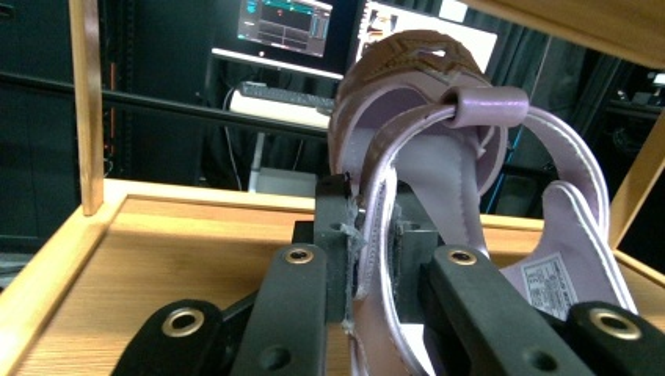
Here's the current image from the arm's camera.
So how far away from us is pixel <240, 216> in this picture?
0.24 m or so.

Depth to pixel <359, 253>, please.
0.09 m, roughly.

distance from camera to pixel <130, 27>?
Around 1.45 m.

